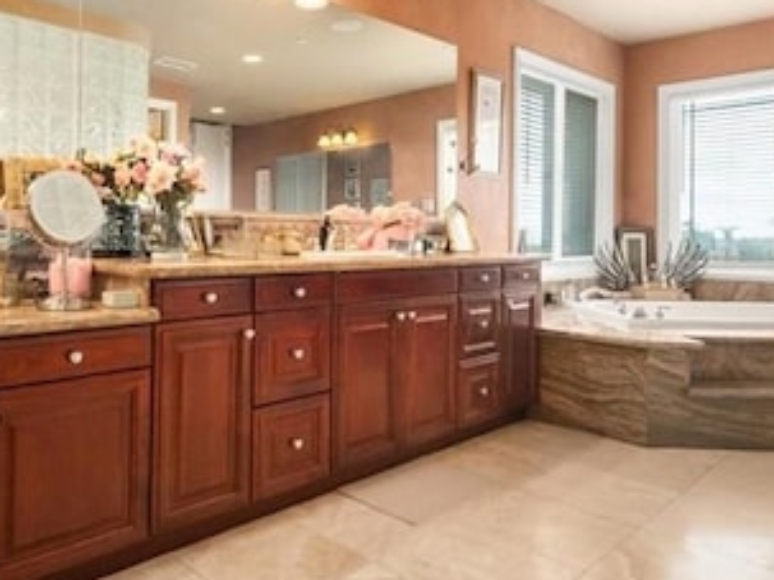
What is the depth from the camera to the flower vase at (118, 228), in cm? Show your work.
Opposite edges: (118, 200), (118, 257)
Real size across the view ~ 19.0 cm
Size in pixels = 257 - 200 = 57 px
Focal length ~ 660 px
Distance = focal length * real size / size in pixels = 660 * 19.0 / 57 = 220.0 cm
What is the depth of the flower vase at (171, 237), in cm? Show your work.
Opposite edges: (159, 207), (159, 260)
Real size across the view ~ 19.1 cm
Size in pixels = 260 - 207 = 53 px
Distance = focal length * real size / size in pixels = 660 * 19.1 / 53 = 237.8 cm
